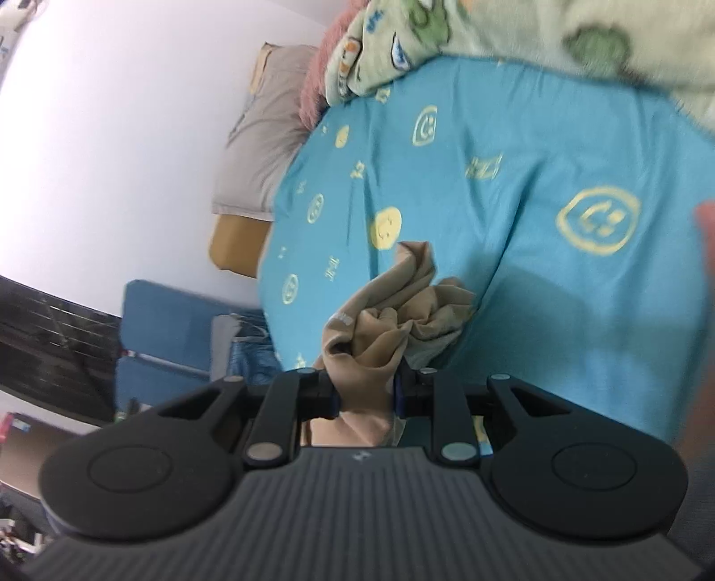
Query: Roughly how far is the point at 296,115 from the blue chair seen at 179,340 in the actual scene (centimetres)?
Result: 108 cm
